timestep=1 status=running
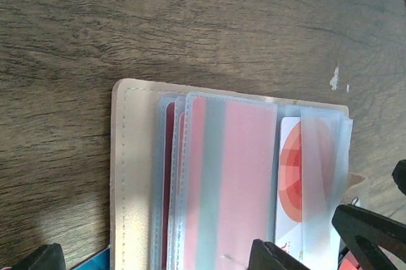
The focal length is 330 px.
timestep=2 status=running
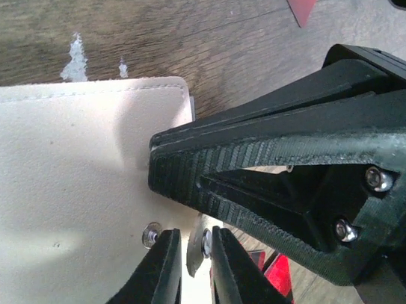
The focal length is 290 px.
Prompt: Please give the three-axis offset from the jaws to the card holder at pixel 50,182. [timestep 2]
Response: left: 3.9 centimetres, up: 2.9 centimetres and back: 0.6 centimetres

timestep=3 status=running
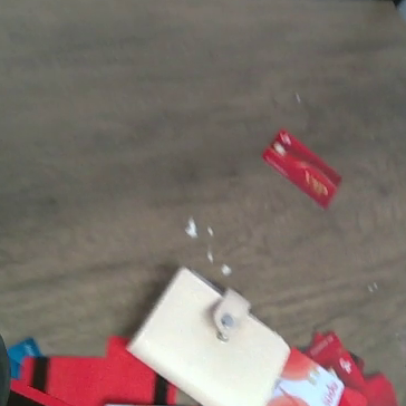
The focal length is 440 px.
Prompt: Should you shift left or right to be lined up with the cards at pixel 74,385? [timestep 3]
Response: left

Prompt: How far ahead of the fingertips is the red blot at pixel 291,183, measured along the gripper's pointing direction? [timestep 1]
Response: 6.2 centimetres

